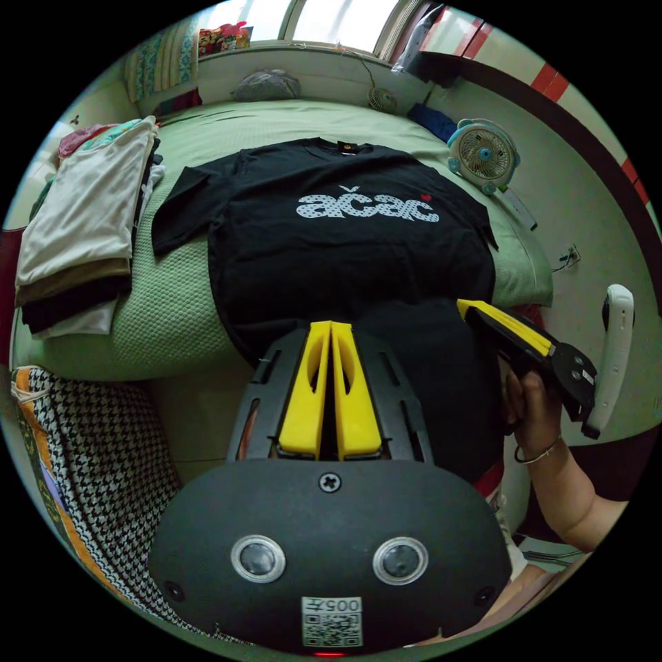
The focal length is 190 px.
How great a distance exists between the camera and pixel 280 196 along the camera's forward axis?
0.244 metres

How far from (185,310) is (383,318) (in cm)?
24.0

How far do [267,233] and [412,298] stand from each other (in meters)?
0.211

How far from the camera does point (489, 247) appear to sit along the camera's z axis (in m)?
0.328

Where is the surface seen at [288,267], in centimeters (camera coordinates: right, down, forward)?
(-5.5, -7.9, 21.5)

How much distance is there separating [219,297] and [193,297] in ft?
0.125

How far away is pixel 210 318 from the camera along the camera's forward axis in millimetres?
199

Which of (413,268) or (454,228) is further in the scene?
(454,228)

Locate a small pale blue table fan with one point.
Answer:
(485, 155)

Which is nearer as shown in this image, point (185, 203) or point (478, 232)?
point (185, 203)

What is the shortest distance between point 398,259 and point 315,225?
122mm

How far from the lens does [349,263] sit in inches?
9.07

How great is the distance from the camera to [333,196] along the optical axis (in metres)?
0.270

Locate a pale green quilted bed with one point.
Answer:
(179, 324)

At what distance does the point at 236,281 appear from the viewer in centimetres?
20.1

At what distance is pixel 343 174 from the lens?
0.281m

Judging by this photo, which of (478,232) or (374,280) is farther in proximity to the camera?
(478,232)

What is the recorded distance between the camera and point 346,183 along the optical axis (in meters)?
0.282

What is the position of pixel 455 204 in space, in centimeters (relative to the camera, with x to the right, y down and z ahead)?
(27.6, -30.1, 33.2)
